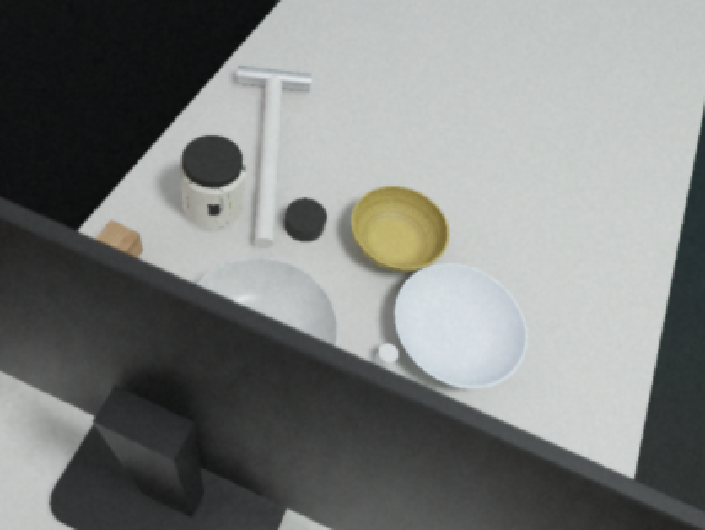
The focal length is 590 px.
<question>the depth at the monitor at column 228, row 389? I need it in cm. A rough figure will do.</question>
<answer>28</answer>
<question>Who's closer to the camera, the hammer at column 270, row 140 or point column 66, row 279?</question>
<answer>point column 66, row 279</answer>
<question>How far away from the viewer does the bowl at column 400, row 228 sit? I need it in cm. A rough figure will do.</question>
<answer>80</answer>
